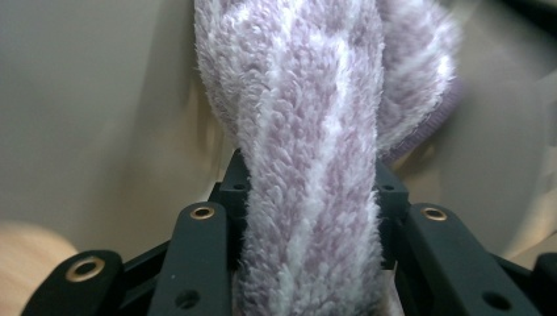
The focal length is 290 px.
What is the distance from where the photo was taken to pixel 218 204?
0.251ft

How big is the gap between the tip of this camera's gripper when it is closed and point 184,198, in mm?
123

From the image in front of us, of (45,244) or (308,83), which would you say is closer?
(308,83)

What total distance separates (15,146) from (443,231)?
267 millimetres

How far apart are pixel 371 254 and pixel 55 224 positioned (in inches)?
7.43

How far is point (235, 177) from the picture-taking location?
0.280 ft

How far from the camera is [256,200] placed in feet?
0.240

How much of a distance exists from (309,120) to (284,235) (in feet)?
0.096

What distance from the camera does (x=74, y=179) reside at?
196mm

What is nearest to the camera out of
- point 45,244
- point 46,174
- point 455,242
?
point 455,242

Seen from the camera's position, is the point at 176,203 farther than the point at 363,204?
Yes

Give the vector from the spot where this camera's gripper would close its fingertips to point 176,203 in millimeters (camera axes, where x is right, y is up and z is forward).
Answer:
(-81, -26, 90)

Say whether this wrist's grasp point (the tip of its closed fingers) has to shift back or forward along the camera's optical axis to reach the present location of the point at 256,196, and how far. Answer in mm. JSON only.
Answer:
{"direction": "back", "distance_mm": 39}

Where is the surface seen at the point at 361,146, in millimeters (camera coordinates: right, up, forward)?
(22, 3, 75)

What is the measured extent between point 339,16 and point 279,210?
0.056 metres

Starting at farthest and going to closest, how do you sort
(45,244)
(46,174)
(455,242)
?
(46,174) → (45,244) → (455,242)

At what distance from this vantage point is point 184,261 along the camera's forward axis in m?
0.056

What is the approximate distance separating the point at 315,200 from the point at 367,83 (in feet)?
0.120

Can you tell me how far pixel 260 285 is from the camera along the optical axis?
6.8 centimetres

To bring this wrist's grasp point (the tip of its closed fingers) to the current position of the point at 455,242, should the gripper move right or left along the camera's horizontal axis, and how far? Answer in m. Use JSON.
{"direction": "right", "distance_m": 0.029}

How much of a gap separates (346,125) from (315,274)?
1.47 inches

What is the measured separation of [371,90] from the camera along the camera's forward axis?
0.264 feet

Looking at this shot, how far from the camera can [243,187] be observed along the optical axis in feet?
0.262

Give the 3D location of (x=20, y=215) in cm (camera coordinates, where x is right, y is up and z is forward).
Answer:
(-15.6, -3.5, 17.2)

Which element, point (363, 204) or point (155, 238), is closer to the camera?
point (363, 204)

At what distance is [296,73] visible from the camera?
76mm

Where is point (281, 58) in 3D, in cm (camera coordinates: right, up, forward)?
(0.1, 2.7, 7.7)
